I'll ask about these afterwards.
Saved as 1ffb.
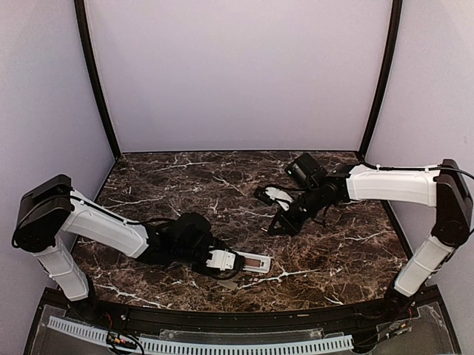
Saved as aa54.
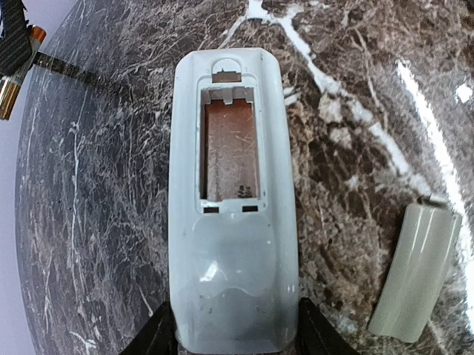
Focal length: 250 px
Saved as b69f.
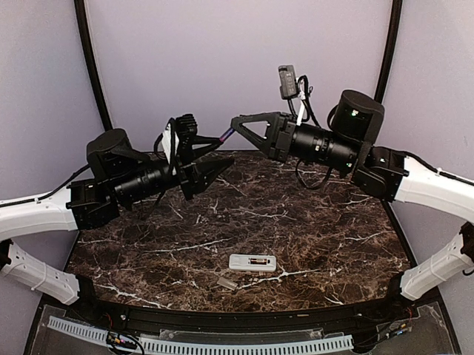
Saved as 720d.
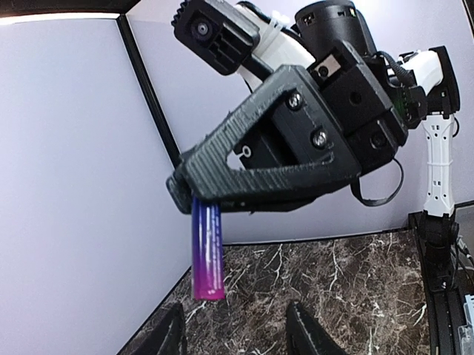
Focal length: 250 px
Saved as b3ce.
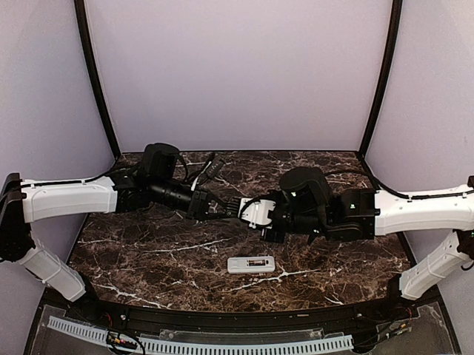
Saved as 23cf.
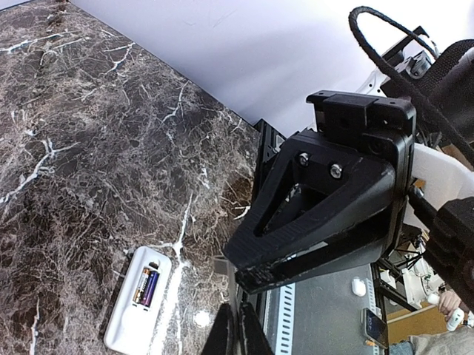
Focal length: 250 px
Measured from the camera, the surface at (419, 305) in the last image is 69.3 cm away.
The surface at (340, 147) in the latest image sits 11.8 cm from the camera.
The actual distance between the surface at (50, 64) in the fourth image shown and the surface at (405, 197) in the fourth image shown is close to 109.4 cm.
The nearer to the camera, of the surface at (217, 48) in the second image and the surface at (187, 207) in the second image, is the surface at (187, 207) in the second image.
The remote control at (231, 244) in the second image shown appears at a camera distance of 8.7 cm.
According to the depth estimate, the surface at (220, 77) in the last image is 66.4 cm from the camera.
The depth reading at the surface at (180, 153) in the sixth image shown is 44.1 cm.
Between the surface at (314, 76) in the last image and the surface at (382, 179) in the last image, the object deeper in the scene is the surface at (314, 76) in the last image.
